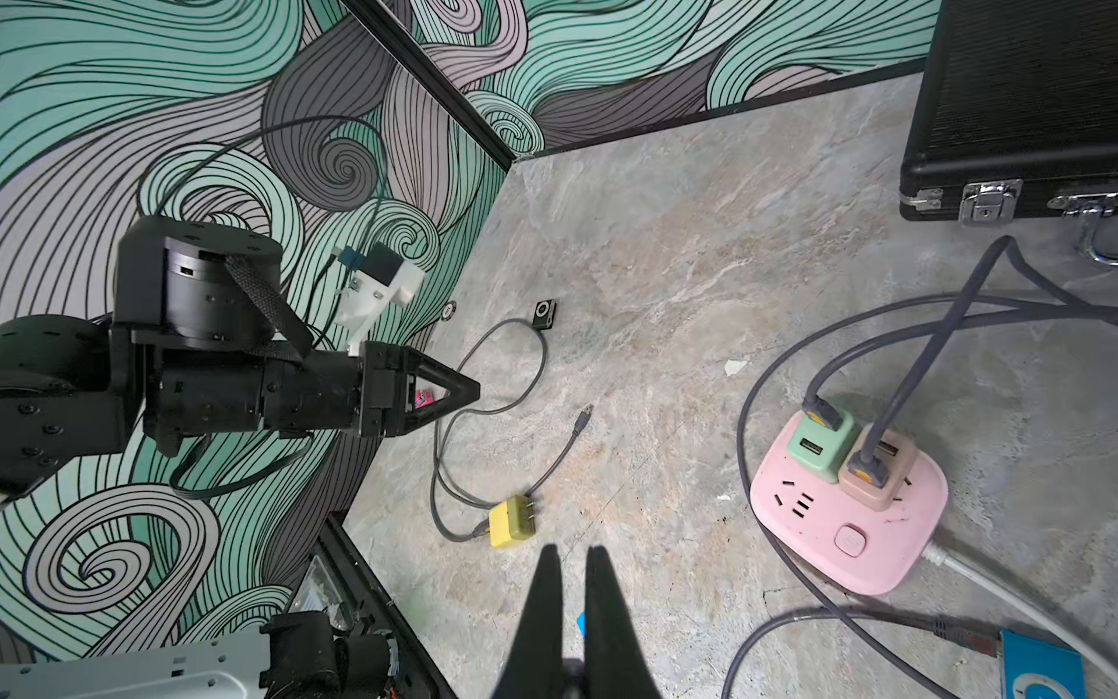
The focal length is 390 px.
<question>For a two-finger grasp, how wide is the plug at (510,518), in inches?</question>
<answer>2.0</answer>
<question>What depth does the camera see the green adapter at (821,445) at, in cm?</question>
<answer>24.6</answer>
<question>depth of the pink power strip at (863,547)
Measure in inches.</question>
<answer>9.8</answer>
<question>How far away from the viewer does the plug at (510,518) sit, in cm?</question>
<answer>42.3</answer>
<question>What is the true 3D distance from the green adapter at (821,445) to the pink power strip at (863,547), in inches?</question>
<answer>2.6</answer>
